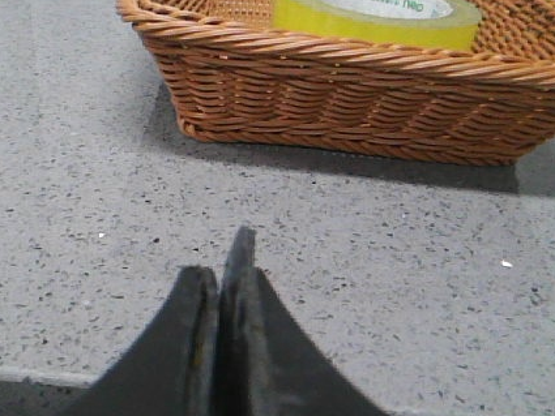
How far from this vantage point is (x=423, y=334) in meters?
0.220

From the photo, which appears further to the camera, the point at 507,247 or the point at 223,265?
the point at 507,247

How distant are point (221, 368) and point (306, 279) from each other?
13.4cm

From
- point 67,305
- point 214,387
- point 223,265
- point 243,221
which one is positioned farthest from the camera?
point 243,221

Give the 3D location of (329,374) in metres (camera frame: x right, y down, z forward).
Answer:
(0.006, 0.020, 0.081)

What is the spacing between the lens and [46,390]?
0.181 m

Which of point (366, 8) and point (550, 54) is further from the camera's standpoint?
point (366, 8)

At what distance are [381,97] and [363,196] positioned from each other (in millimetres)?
45

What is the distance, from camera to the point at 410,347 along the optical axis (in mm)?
214

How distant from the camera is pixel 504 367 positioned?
0.213m

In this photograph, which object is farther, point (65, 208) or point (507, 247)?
point (507, 247)

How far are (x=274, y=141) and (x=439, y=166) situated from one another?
0.084 m

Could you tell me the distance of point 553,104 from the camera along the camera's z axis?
28.6cm

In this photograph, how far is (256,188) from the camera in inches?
11.21

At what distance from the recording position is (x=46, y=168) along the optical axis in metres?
0.274

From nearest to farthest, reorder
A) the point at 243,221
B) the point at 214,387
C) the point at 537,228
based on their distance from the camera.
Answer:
the point at 214,387, the point at 243,221, the point at 537,228

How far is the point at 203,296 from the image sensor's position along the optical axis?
105mm

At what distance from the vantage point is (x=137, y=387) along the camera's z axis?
0.074 meters

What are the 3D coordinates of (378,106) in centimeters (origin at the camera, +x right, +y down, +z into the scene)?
(4.5, -4.6, 28.9)

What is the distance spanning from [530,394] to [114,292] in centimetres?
13.4

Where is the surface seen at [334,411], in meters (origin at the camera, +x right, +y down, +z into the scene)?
(0.006, 0.022, 0.072)

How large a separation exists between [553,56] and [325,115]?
0.144 m

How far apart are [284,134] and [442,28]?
0.298 feet
